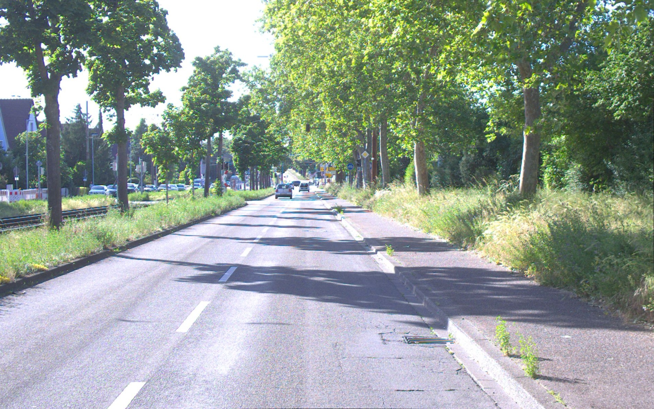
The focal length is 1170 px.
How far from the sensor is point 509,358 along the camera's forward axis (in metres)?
9.48

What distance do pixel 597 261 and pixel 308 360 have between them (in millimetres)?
4381

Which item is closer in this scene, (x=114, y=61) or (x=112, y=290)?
(x=112, y=290)

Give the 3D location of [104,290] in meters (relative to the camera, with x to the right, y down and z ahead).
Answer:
(-3.05, 1.24, 16.15)

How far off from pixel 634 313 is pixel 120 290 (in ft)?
24.1

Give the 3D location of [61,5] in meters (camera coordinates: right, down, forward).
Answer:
(-5.28, -3.88, 23.41)

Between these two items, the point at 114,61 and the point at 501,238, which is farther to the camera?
the point at 114,61

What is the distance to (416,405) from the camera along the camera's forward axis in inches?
318

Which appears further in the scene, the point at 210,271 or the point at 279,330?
the point at 210,271

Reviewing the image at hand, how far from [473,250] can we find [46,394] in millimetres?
15092

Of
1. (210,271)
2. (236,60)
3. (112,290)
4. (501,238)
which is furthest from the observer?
(236,60)

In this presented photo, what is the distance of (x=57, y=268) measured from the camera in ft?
60.6

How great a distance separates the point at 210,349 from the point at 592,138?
31.4 m

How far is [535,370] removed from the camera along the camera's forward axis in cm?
853

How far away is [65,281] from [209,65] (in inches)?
1941

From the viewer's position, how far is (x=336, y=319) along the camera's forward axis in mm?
12921

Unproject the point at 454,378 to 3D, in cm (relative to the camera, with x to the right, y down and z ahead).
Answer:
(102, 139, 917)

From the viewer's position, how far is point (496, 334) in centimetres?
1096

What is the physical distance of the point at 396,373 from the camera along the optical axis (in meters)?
9.22

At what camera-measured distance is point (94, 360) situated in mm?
10003

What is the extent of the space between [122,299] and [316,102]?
215ft

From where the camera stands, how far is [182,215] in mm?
37415

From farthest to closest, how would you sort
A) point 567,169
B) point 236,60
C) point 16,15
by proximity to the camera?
1. point 236,60
2. point 567,169
3. point 16,15
